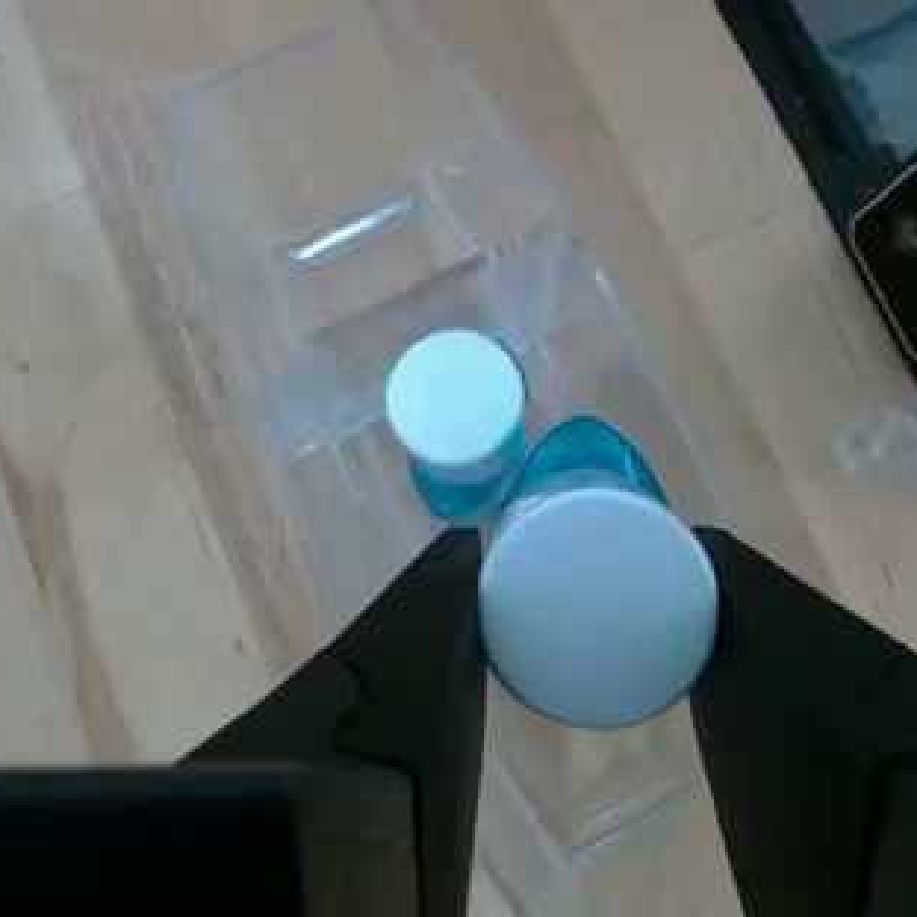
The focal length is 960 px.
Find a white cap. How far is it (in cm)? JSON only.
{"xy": [600, 594], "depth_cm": 8.7}
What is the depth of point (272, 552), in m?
0.241
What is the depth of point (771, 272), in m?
0.254
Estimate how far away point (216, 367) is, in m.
0.250
